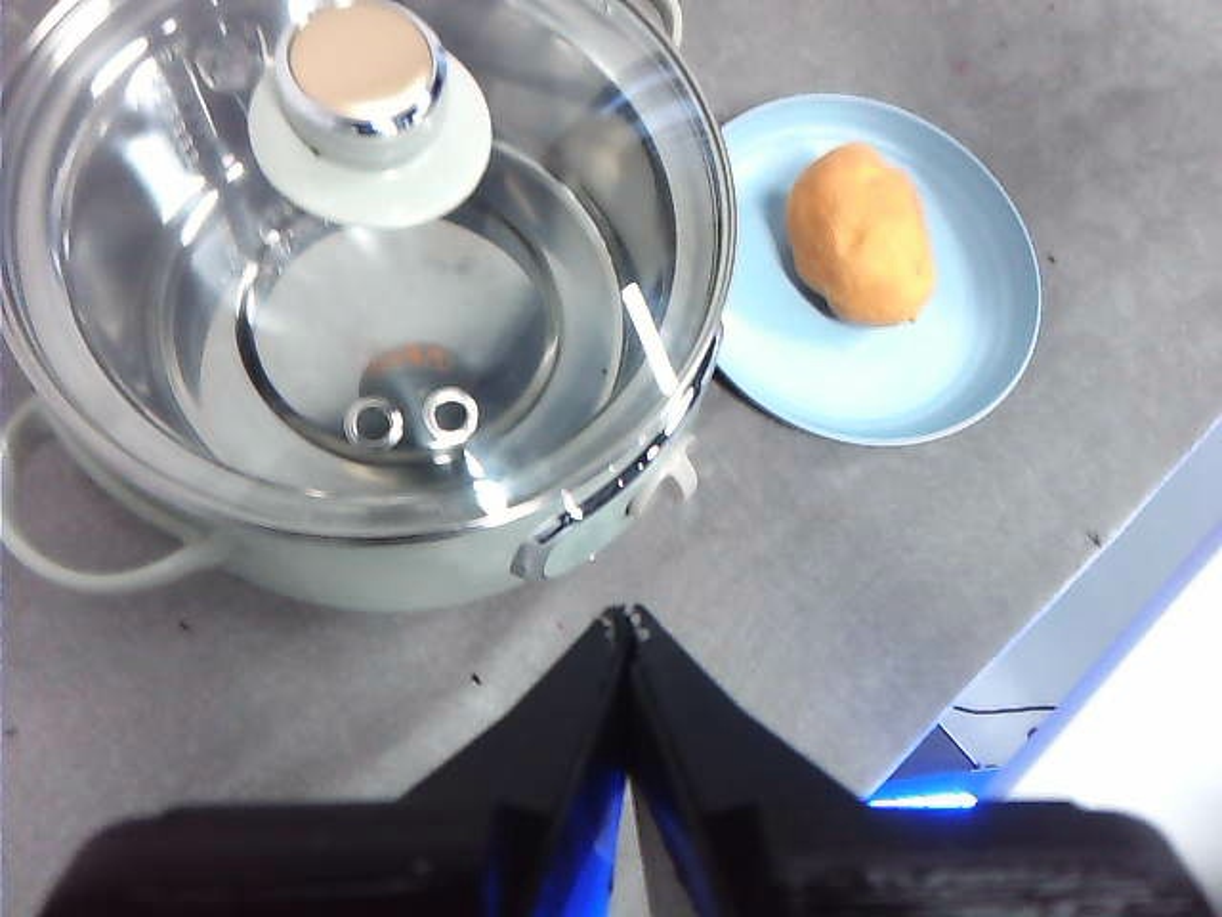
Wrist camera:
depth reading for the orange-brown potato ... 419mm.
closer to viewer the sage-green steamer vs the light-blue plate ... The sage-green steamer.
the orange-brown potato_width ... 65mm.
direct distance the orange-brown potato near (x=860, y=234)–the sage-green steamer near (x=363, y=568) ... 281mm.
